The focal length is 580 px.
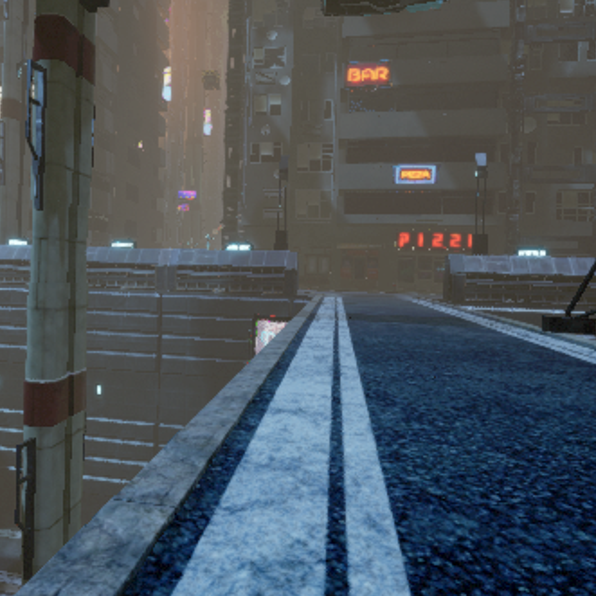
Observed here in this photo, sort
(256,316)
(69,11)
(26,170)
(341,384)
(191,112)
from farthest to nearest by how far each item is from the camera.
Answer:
(191,112), (26,170), (256,316), (69,11), (341,384)

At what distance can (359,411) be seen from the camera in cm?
424

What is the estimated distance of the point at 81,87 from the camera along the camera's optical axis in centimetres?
1432

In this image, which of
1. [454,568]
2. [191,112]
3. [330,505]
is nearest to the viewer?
[454,568]

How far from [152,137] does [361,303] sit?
3604cm

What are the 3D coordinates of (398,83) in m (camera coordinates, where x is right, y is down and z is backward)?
(5.51, -12.47, -34.41)

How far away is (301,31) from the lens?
37541mm

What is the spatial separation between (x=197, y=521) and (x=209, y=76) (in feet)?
187

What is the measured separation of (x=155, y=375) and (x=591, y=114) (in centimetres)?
3079

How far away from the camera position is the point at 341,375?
225 inches

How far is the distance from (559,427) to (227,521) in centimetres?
271

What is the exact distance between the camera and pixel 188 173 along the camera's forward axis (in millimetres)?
75952

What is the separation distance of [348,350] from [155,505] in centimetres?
551

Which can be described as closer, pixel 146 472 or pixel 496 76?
pixel 146 472

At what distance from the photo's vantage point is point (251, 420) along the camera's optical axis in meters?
3.88

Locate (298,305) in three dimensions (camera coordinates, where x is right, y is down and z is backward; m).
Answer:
(-0.21, 0.28, -25.61)

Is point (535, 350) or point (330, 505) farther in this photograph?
point (535, 350)

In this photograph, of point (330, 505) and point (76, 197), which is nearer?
point (330, 505)

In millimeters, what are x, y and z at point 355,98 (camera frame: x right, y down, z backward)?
(3126, -11945, -34928)

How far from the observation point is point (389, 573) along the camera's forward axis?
198 centimetres

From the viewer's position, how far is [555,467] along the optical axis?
10.8 feet

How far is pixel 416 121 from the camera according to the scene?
3446 cm

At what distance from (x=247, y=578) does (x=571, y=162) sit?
41.2 m
